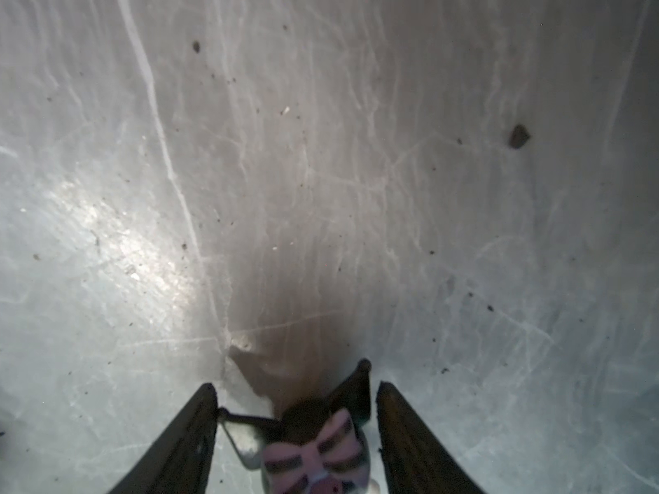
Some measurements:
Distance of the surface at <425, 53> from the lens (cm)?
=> 8.7
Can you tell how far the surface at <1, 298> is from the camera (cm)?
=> 7.8
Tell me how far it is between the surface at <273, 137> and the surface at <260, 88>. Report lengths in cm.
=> 1.3
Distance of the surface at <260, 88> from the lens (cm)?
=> 7.9
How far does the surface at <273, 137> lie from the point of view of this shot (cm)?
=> 8.3
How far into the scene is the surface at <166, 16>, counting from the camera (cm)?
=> 6.9
